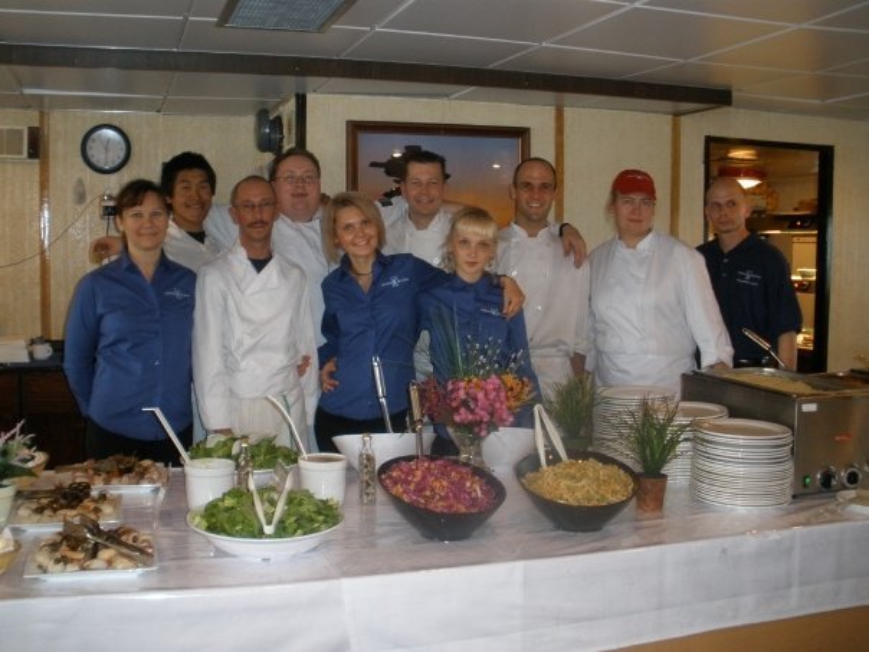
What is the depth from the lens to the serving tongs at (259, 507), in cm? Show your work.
Edges: (283, 465), (265, 535)
Actual span across the line of sight ≈ 14.7 cm
Apparent span = √((283 - 265)² + (535 - 465)²) = 72 px
Focal length ≈ 860 px
Depth = focal length × actual span / apparent span = 860 × 14.7 / 72 = 175.6 cm
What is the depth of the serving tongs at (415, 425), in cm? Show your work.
Edges: (412, 381), (419, 458)
Actual span across the line of sight ≈ 19.1 cm
Apparent span = √((419 - 412)² + (458 - 381)²) = 77 px
Depth = focal length × actual span / apparent span = 860 × 19.1 / 77 = 213.3 cm
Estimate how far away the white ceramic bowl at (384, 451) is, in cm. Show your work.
Edges: (335, 445), (435, 436)
Actual span across the line of sight ≈ 26.0 cm
Apparent span = √((435 - 335)² + (445 - 436)²) = 100 px
Depth = focal length × actual span / apparent span = 860 × 26.0 / 100 = 223.6 cm
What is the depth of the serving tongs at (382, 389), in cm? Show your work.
Edges: (375, 356), (388, 433)
Actual span across the line of sight ≈ 20.2 cm
Apparent span = √((388 - 375)² + (433 - 356)²) = 78 px
Depth = focal length × actual span / apparent span = 860 × 20.2 / 78 = 222.7 cm
